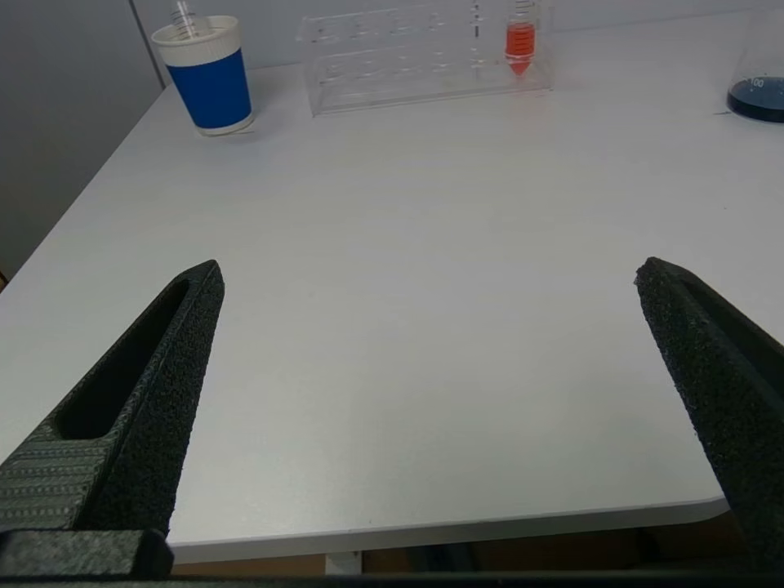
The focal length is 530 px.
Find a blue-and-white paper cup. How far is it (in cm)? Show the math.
Position in the image: (204, 58)
Edges: (196, 36), (218, 134)
Apparent size = √((218 − 196)² + (134 − 36)²) = 100 px
True size ≈ 8.9 cm
Depth = focal length × true size ÷ apparent size = 530 × 8.9 ÷ 100 = 47.2 cm
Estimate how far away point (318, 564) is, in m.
0.222
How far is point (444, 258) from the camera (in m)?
0.335
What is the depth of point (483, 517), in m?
0.209
